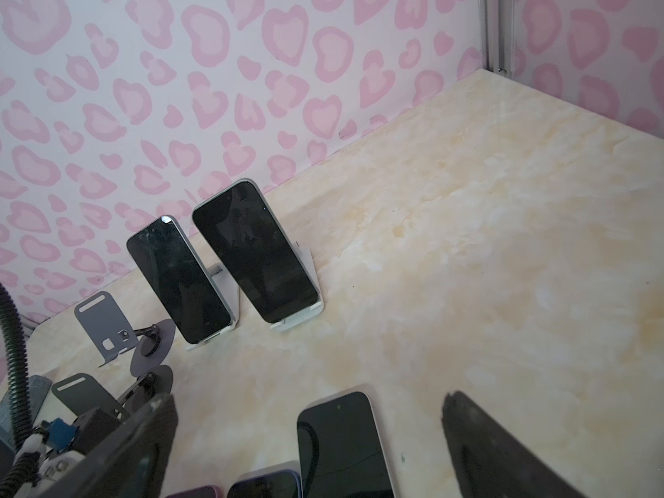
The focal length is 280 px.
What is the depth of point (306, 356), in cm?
29.6
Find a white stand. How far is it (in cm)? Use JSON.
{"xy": [299, 317], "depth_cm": 31.7}
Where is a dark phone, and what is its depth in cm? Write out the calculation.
Position in the image: (235, 222)
Edge pixels: (218, 194), (292, 313)
Size in the image = sqrt((292 - 218)**2 + (313 - 194)**2) = 140 px
True size ~ 14.4 cm
Depth = focal length * true size / size in the image = 280 * 14.4 / 140 = 28.8 cm
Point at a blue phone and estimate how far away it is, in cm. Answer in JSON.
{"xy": [274, 481], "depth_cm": 22.9}
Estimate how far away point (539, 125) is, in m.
0.336
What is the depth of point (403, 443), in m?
0.213
